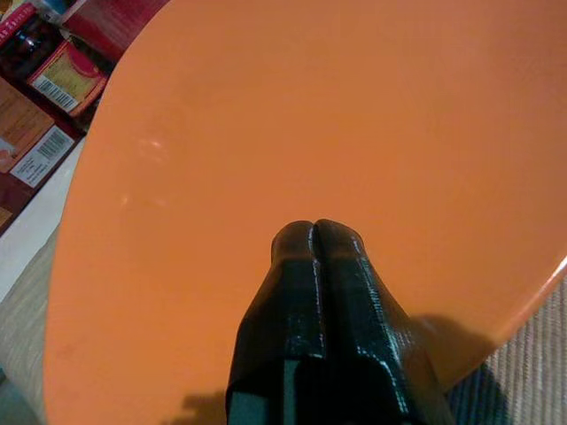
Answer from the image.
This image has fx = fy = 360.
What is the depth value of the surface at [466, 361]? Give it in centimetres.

8.2 centimetres

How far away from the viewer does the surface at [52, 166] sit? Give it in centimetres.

37.9 centimetres

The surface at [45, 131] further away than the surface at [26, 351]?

yep

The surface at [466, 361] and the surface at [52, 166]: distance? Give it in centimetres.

42.5 centimetres

